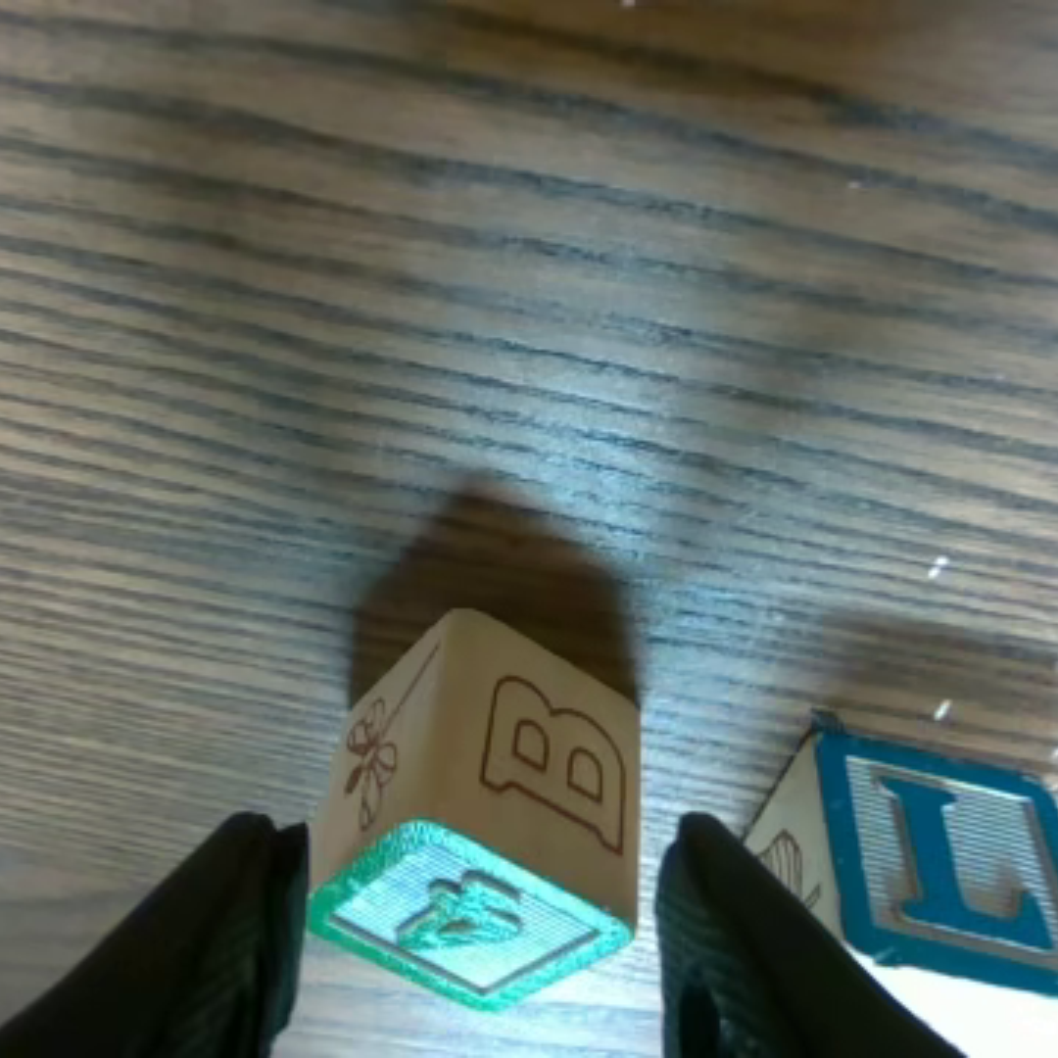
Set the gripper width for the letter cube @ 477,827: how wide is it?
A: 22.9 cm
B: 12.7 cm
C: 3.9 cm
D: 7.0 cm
C
